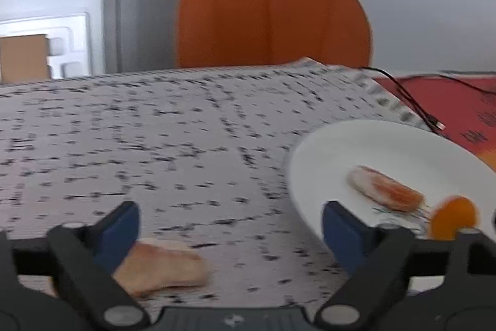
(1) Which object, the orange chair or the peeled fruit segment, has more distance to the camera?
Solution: the orange chair
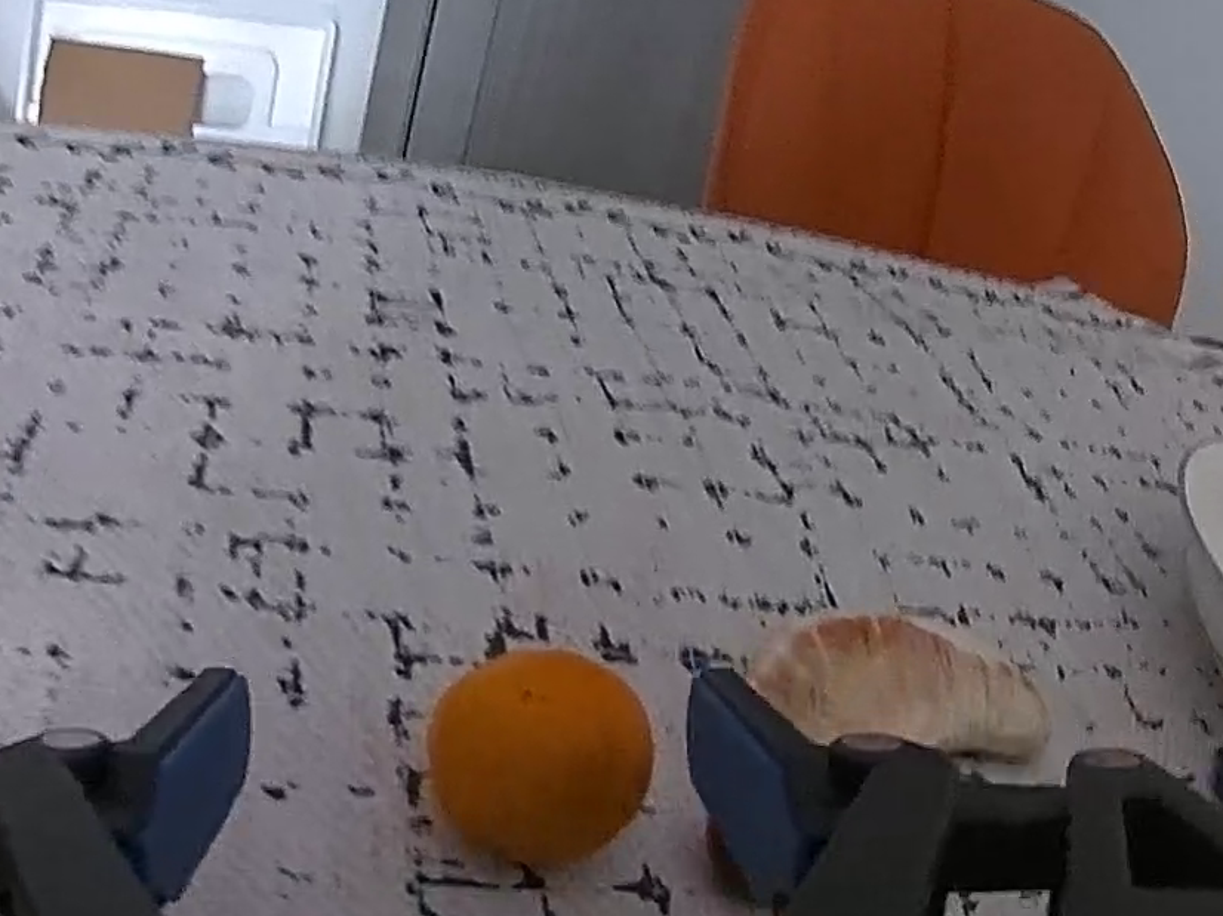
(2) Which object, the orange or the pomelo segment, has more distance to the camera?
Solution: the pomelo segment
